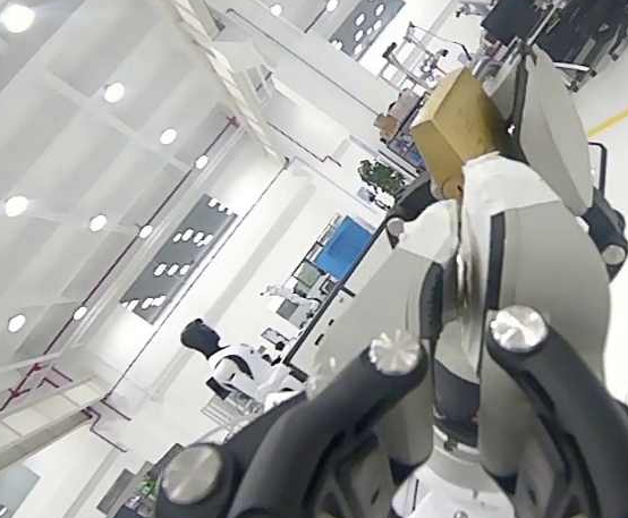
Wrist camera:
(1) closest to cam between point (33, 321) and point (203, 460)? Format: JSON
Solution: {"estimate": "point (203, 460)"}
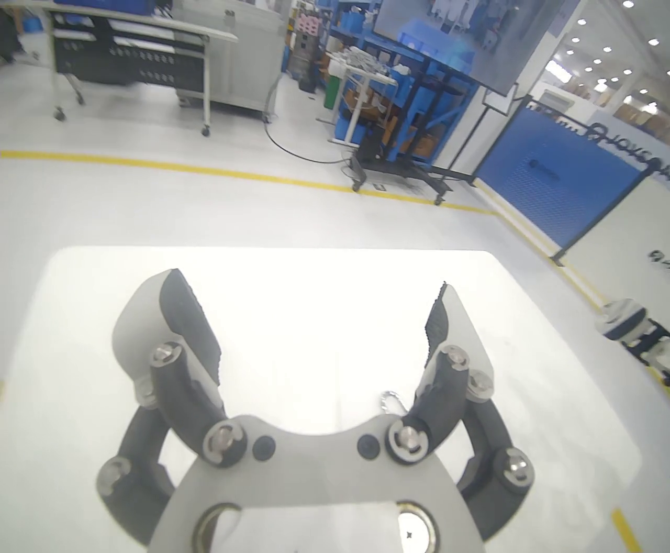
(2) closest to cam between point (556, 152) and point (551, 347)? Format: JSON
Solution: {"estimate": "point (551, 347)"}
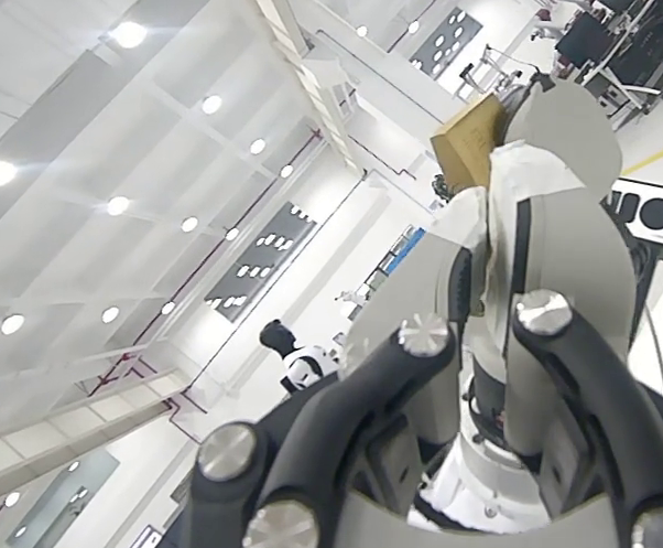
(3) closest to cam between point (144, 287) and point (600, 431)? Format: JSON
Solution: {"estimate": "point (600, 431)"}
